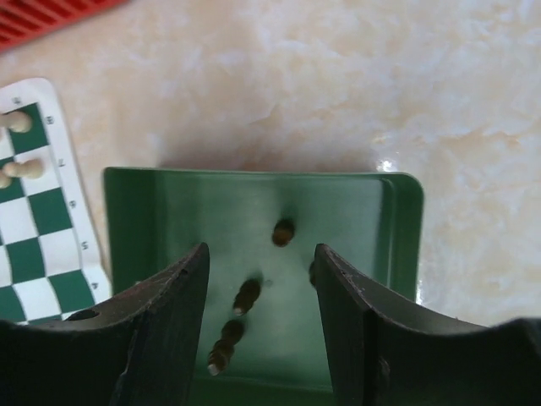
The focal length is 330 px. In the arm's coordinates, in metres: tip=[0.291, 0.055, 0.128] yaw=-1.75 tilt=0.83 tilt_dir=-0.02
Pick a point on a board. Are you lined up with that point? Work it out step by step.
Board: at (53, 277)
Going straight down, the gripper lands at: (284, 227)
Gap right in the picture ≈ -0.211 m
Gap up in the picture ≈ -0.054 m
Picture right, in the arm's axes = (cos(yaw), sin(yaw)) = (cos(-1.75), sin(-1.75)) = (-0.178, -0.984)
Picture up, in the arm's axes = (-sin(yaw), cos(yaw)) = (0.984, -0.178)
Move = gap right × picture right + gap up × picture up = -0.211 × (-0.178, -0.984) + (-0.054) × (0.984, -0.178) = (-0.016, 0.217) m
Goal = tip + move = (0.291, 0.055) + (-0.016, 0.217) = (0.275, 0.272) m
Distance to move = √((-0.016)² + 0.217²) = 0.218 m
Lined up (within 0.02 m)? 0.218 ≥ 0.02, so no
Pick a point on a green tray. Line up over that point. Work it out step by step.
Green tray: at (162, 211)
Going straight down, the gripper lands at: (284, 227)
Gap right in the picture ≈ -0.104 m
Gap up in the picture ≈ 0.008 m
Picture right, in the arm's axes = (cos(yaw), sin(yaw)) = (cos(-1.75), sin(-1.75)) = (-0.178, -0.984)
Picture up, in the arm's axes = (-sin(yaw), cos(yaw)) = (0.984, -0.178)
Move = gap right × picture right + gap up × picture up = -0.104 × (-0.178, -0.984) + 0.008 × (0.984, -0.178) = (0.026, 0.101) m
Goal = tip + move = (0.291, 0.055) + (0.026, 0.101) = (0.317, 0.156) m
Distance to move = √(0.026² + 0.101²) = 0.104 m
Lined up to begin with (within 0.02 m)? 0.104 ≥ 0.02, so no
